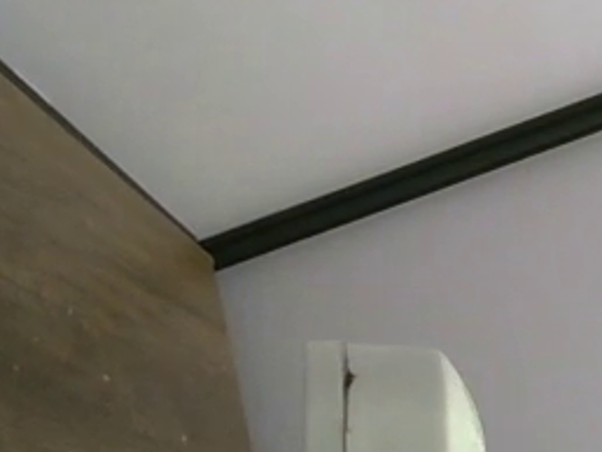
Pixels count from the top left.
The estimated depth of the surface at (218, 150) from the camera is 87.8 centimetres.
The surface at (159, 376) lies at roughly 73.4 centimetres from the camera.
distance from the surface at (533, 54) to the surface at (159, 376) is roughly 45.1 centimetres
